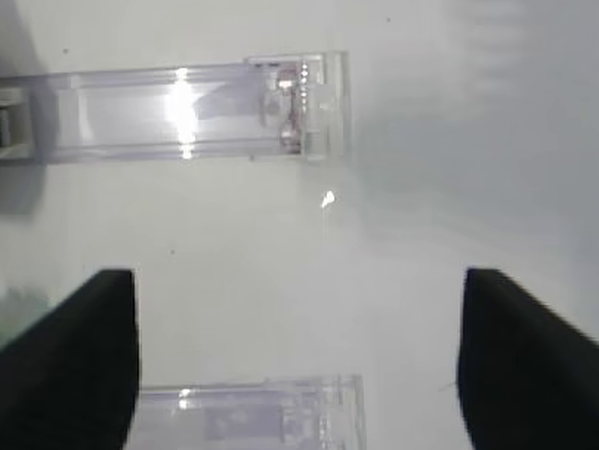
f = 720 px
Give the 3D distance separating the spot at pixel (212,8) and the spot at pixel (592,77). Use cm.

13.7 cm

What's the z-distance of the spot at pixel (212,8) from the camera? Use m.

0.257 m

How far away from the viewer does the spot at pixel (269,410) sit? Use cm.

29.4 cm

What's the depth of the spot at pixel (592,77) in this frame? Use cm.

25.2 cm

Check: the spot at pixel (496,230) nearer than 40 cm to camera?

Yep

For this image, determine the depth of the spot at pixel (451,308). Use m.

0.277 m

